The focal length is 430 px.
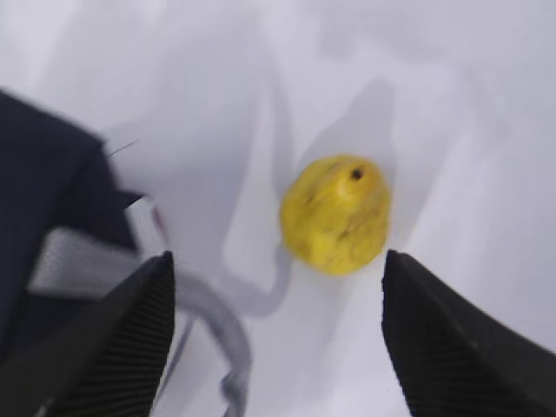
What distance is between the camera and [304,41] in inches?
13.00

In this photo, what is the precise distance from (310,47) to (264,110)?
60 mm

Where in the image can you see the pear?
(337, 213)

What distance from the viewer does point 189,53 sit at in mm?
358

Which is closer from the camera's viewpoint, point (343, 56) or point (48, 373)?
point (48, 373)

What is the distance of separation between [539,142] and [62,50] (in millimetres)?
397

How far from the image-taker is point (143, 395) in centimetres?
9.8

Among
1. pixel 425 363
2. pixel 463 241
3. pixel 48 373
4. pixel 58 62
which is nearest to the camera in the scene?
pixel 48 373

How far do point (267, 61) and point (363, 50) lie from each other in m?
0.075

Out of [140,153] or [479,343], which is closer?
[479,343]

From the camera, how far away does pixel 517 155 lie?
0.282 m

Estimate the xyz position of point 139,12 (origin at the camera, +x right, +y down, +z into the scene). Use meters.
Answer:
(-0.123, -0.157, 0.376)

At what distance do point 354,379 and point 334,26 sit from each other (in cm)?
25.7

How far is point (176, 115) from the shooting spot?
1.168 feet

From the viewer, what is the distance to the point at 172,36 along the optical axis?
0.364 metres

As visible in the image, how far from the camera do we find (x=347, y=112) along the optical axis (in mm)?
316

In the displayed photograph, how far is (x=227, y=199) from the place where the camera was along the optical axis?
0.337 m

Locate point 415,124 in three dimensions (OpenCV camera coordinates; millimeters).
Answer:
(96, -48, 302)
